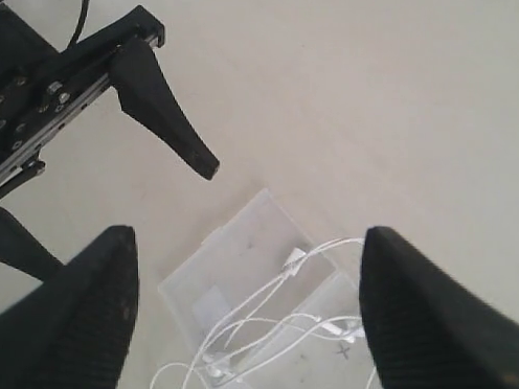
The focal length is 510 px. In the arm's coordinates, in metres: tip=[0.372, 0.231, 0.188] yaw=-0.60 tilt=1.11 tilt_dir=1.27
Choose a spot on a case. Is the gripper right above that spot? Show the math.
Case: pixel (238, 256)
Going straight down, the gripper lands: below the image
Gap right in the image ≈ -0.131 m
Gap up in the image ≈ 0.114 m
Image right, in the arm's axes = (cos(yaw), sin(yaw)) = (cos(-0.60), sin(-0.60)) = (0.825, -0.565)
Image up, in the arm's axes = (-sin(yaw), cos(yaw)) = (0.565, 0.825)
Move = gap right × image right + gap up × image up = -0.131 × (0.825, -0.565) + 0.114 × (0.565, 0.825) = (-0.044, 0.168) m
New position = tip + move = (0.372, 0.231) + (-0.044, 0.168) = (0.328, 0.399) m
Distance to move = √((-0.044)² + 0.168²) = 0.174 m
Lined up (within 0.02 m)? 0.174 ≥ 0.02, so no
